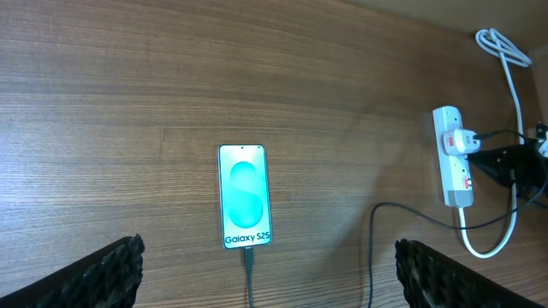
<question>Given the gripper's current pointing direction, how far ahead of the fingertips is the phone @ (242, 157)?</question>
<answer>291mm.</answer>
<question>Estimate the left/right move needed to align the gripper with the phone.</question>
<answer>Left: 46mm.</answer>
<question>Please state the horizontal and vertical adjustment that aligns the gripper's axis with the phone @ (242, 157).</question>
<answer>Left: 46mm, then down: 110mm.</answer>
